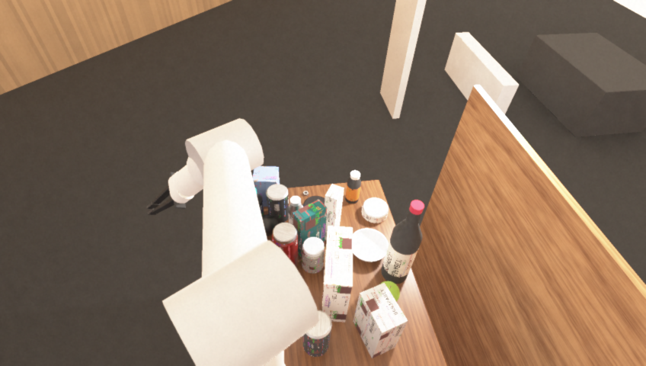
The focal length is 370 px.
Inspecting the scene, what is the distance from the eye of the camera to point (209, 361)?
304 millimetres

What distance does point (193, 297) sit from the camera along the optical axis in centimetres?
33.0

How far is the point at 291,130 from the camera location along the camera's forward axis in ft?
8.786

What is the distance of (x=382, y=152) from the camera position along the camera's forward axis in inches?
100.53

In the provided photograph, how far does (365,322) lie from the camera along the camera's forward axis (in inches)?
34.09

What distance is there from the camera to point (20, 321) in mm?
1662

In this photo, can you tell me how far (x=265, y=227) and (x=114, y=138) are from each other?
1987 millimetres

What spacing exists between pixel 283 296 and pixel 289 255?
2.165ft

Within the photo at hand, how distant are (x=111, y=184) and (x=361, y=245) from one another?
5.980 ft

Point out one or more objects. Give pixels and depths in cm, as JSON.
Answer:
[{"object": "box", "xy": [310, 223], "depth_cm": 99.7}, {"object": "jar", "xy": [312, 255], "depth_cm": 98.0}, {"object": "bowl", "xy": [369, 245], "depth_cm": 112.0}]

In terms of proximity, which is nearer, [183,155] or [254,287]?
[254,287]

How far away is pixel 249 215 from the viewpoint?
47.1cm

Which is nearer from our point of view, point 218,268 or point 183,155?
point 218,268

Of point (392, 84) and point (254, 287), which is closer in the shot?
point (254, 287)

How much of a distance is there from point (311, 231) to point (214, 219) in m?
0.582

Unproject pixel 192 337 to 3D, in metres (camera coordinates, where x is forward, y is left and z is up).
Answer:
(0.305, 0.109, -0.128)

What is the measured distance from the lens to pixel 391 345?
892mm

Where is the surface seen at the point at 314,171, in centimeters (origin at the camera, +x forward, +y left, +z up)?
(239.4, 5.7, 7.2)
